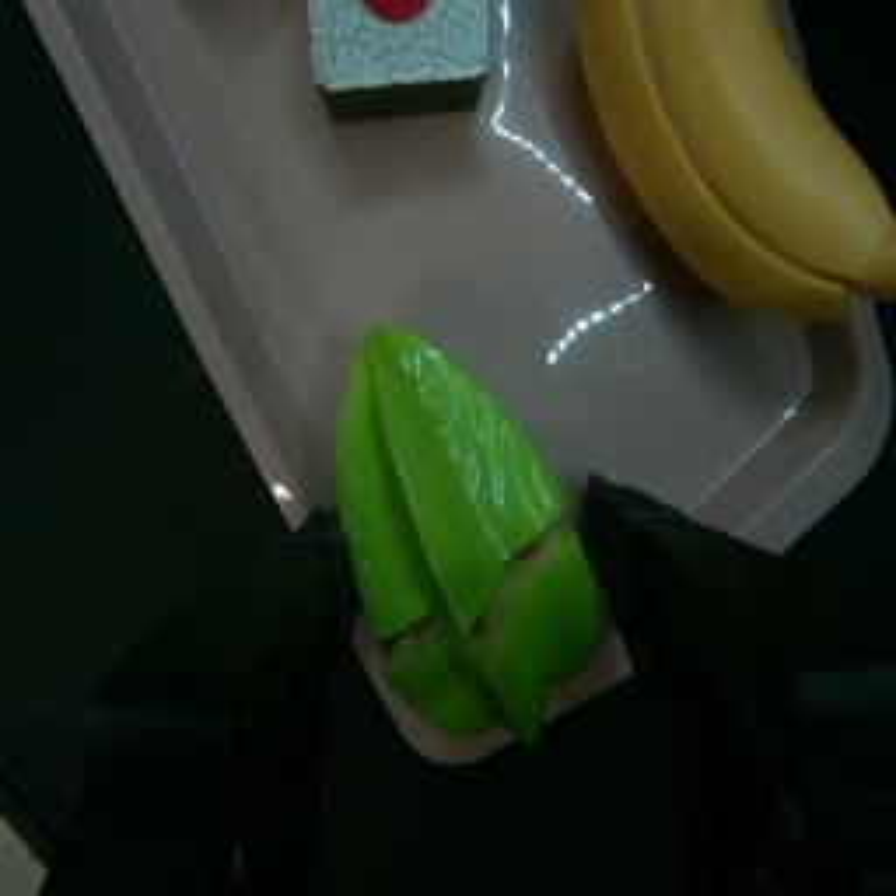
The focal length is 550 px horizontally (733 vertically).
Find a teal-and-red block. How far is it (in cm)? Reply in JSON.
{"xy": [386, 43], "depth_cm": 12.2}
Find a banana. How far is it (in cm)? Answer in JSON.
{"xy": [719, 159], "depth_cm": 11.8}
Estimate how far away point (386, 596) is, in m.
0.123
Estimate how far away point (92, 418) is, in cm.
15.0
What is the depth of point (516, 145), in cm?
14.3
